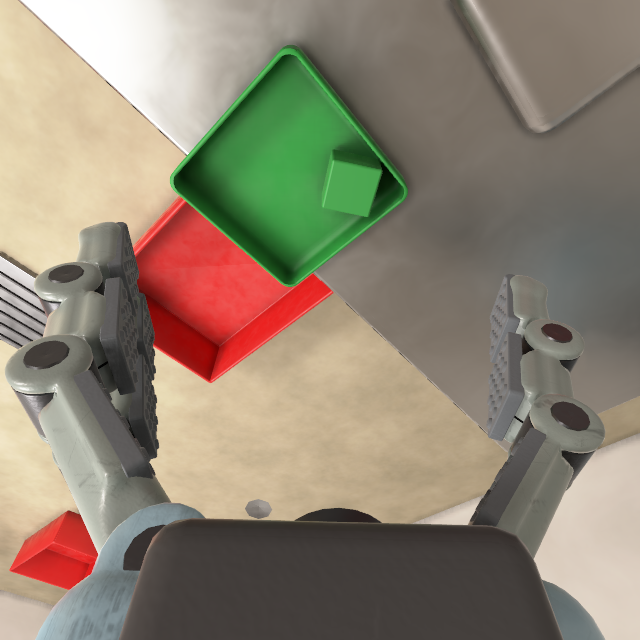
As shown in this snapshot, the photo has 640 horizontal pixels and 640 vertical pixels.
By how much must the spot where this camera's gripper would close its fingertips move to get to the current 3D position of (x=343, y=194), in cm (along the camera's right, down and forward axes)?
(1.7, -8.1, 16.9)

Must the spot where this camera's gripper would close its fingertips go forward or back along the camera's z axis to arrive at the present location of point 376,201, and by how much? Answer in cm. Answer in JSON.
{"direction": "forward", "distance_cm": 19.9}

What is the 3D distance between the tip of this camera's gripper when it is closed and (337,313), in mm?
1419

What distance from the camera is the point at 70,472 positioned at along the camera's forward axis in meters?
0.071

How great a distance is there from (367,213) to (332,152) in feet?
0.166

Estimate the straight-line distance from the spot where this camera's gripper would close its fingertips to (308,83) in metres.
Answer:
0.212

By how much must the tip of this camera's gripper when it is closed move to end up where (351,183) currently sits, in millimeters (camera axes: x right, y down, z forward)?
(22, -88, 164)

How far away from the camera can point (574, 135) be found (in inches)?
12.46

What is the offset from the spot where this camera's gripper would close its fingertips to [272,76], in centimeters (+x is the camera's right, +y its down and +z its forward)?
(-3.2, -15.4, 14.6)

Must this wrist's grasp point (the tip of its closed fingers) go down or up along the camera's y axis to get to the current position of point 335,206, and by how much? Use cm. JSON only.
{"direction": "up", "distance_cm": 7.4}

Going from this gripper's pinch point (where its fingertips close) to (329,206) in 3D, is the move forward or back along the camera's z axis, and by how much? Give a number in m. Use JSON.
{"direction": "forward", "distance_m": 0.175}

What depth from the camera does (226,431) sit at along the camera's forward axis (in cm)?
199.2

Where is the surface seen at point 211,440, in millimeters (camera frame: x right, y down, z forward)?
(-513, 570, 2035)

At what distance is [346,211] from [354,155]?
0.040 m

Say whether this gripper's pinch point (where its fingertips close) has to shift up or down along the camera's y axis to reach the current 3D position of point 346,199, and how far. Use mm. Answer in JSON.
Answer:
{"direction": "up", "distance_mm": 78}

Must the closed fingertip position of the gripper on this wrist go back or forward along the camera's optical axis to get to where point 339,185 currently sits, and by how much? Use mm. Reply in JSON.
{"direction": "forward", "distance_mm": 165}

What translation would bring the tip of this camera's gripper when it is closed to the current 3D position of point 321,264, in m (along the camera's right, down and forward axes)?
(0.001, -0.036, 0.211)

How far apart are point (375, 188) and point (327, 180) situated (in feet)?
0.115

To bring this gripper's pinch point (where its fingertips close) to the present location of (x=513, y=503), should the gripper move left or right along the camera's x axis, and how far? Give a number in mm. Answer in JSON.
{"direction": "right", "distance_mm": 35}

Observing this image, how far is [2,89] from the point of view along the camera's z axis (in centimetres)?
111.8
